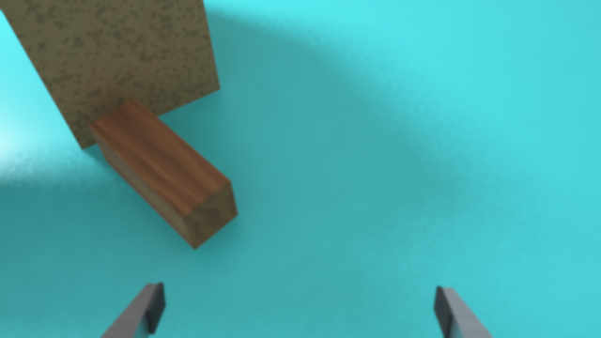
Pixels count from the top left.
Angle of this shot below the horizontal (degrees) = 53
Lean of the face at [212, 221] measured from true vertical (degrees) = 0
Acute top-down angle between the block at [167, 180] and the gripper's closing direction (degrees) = 44
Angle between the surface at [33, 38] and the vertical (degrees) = 0
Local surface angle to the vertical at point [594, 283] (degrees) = 90
